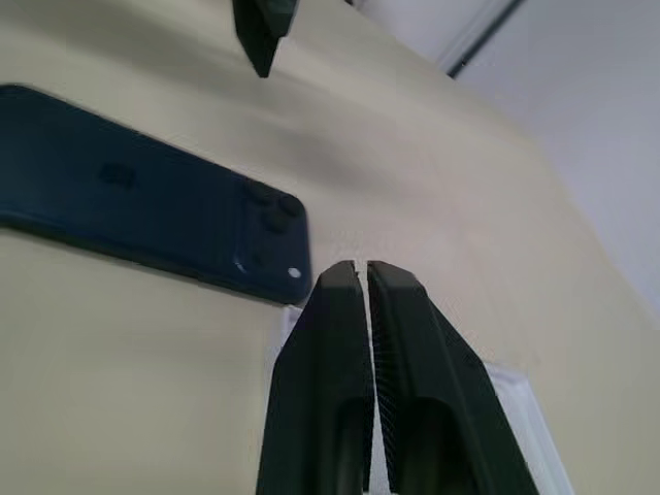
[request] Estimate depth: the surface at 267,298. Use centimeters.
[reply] Its depth is about 18.8 centimeters.
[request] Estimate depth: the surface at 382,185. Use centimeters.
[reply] Its depth is about 31.6 centimeters.
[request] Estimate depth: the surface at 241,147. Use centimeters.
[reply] Its depth is about 24.7 centimeters.
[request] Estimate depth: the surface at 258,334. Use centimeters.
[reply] Its depth is about 17.4 centimeters.
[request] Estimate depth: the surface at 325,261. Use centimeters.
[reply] Its depth is about 22.5 centimeters.
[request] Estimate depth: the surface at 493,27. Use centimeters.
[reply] Its depth is about 98.8 centimeters.
